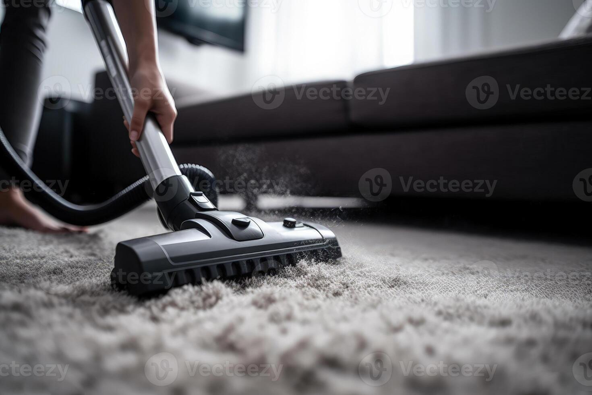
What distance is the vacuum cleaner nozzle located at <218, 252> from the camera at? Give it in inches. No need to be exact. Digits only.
22

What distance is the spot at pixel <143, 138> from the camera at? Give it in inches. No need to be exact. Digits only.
30

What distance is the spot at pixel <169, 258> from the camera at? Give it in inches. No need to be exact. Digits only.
21

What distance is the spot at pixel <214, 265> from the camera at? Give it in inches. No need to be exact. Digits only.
22

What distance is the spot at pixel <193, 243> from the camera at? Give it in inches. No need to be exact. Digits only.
22

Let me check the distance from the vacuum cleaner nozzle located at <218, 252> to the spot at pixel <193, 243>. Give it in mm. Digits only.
32

